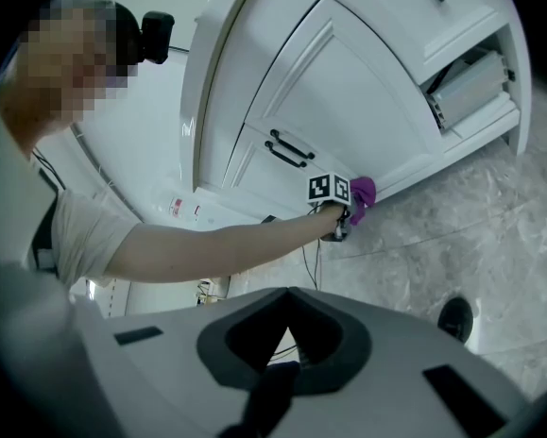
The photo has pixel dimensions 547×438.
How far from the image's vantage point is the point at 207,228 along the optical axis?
4.724ft

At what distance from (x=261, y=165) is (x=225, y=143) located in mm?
116

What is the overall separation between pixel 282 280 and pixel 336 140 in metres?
1.115

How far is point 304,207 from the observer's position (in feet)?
1.844

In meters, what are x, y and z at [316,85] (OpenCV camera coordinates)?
(0.072, -0.240, 0.191)

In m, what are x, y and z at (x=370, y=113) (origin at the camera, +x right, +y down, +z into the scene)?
(0.191, -0.213, 0.208)

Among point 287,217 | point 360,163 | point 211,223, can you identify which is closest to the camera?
point 360,163

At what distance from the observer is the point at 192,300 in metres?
3.300

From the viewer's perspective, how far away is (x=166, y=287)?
315.9cm

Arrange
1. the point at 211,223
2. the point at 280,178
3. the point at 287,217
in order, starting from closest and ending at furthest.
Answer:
1. the point at 280,178
2. the point at 287,217
3. the point at 211,223

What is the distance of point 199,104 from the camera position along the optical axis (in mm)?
226

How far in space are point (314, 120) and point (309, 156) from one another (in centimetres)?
9.0

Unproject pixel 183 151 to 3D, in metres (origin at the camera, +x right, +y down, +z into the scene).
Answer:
(-0.245, -0.180, 0.336)

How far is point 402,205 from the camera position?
0.460 metres

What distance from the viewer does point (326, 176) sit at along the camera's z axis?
0.287 m

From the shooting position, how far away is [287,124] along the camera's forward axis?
0.899 ft

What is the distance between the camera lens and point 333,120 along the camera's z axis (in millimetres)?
245

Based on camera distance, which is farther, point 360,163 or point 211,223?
point 211,223

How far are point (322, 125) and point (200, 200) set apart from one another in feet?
4.998

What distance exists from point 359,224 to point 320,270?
35.4cm

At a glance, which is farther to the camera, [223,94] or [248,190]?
[248,190]

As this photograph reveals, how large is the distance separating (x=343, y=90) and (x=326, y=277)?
2.652 ft

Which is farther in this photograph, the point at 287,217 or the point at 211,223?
the point at 211,223
